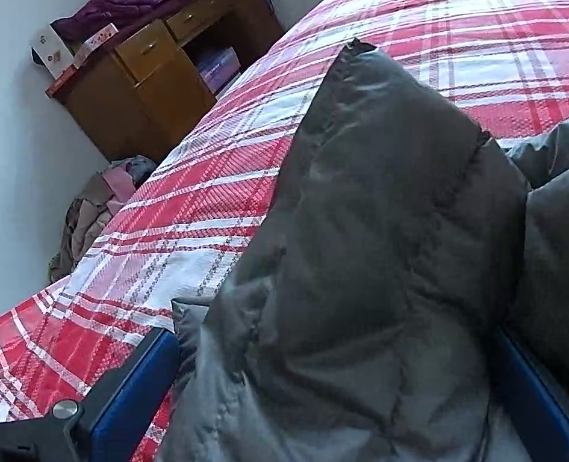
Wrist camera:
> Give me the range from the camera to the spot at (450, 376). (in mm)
80 millimetres
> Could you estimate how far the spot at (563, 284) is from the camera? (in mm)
68 millimetres
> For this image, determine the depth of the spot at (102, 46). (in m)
1.059 metres
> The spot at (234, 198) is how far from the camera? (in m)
0.225 metres
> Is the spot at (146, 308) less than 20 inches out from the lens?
yes
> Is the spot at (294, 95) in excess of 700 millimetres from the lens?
no
